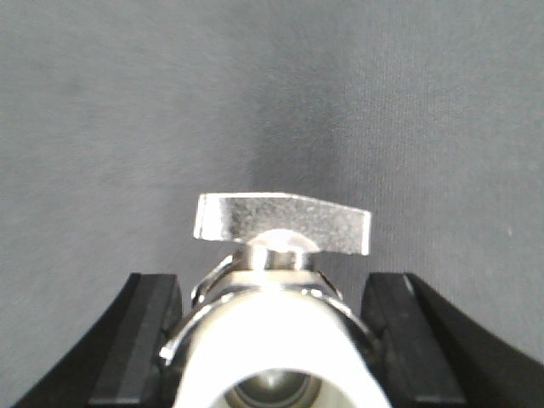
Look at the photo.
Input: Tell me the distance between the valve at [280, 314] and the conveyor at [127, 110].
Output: Approximately 223 mm
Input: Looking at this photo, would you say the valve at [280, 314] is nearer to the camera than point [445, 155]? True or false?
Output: True
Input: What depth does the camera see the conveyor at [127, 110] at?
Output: Approximately 276 mm
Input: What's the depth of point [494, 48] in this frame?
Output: Approximately 280 mm
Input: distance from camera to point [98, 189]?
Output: Approximately 266 mm
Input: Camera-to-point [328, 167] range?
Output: Approximately 268 mm
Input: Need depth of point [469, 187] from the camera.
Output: Approximately 263 mm
